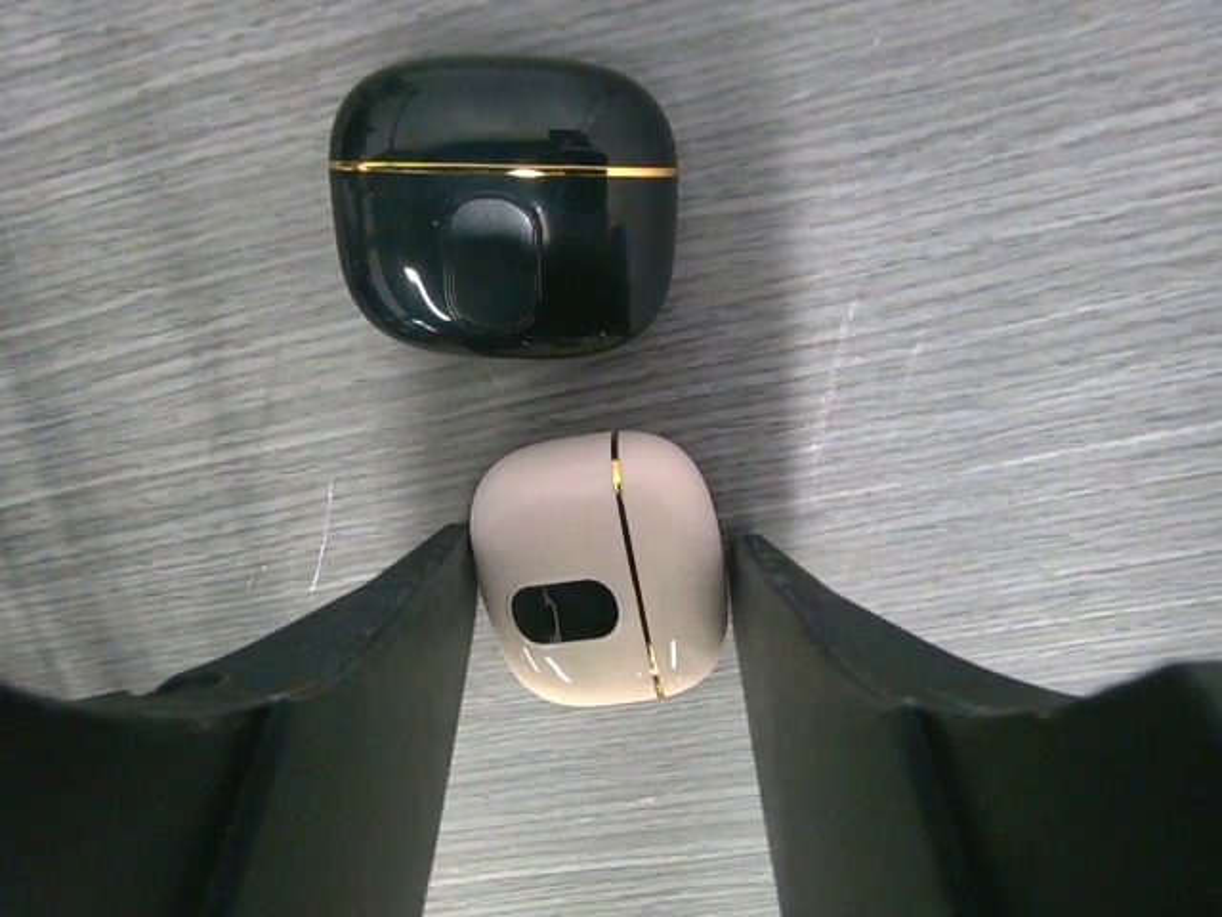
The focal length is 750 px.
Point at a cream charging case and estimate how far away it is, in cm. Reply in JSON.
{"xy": [596, 535], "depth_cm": 13.0}
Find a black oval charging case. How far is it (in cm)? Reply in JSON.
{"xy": [506, 186], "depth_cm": 10.6}
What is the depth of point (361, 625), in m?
0.093
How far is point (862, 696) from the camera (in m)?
0.070
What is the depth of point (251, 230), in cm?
13.2
